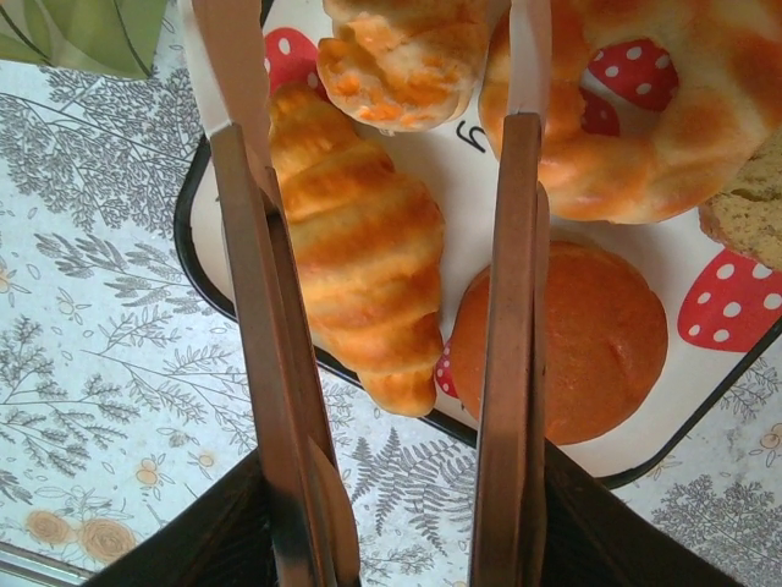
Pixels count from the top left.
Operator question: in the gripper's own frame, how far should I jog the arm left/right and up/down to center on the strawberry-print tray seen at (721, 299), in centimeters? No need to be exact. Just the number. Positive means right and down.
(15, 3)

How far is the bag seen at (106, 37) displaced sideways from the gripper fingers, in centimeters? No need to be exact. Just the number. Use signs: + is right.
-11

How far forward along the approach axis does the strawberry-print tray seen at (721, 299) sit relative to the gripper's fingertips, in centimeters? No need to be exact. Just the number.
13

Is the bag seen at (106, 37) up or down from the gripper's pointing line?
up

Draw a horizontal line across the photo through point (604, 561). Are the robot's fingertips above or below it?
above

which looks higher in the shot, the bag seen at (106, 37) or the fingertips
the bag seen at (106, 37)

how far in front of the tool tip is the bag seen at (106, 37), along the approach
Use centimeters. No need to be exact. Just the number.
13

